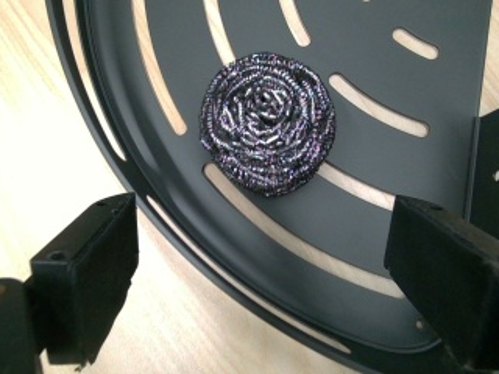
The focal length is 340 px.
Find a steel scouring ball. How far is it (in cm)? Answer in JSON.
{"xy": [268, 122], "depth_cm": 14.0}
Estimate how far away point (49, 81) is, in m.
0.191
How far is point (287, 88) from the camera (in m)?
0.142
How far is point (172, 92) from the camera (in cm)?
18.4
